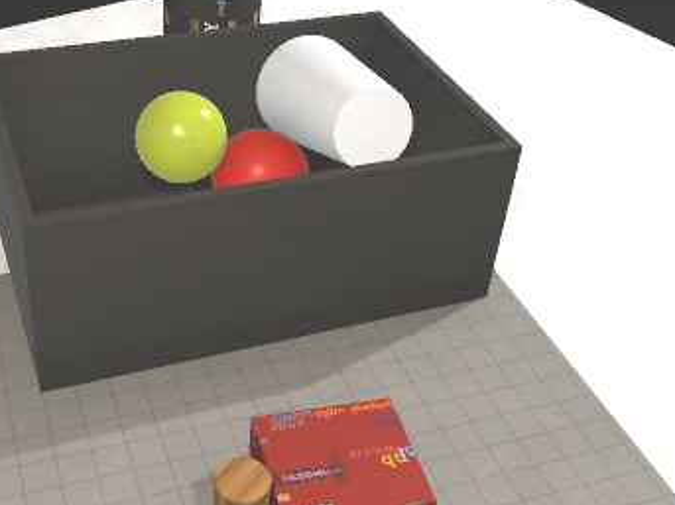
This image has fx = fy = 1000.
By my estimate, the cylinder at x=241, y=502 is 49 centimetres from the camera.
Of the box at x=341, y=478 and the cup at x=331, y=103, the one in front from the camera's view is the box.
From the viewpoint, the spot at x=199, y=187 is farther than the spot at x=307, y=429 by approximately 21 centimetres.
Comparing the spot at x=211, y=425 and the spot at x=172, y=75, the more distant object is the spot at x=172, y=75.
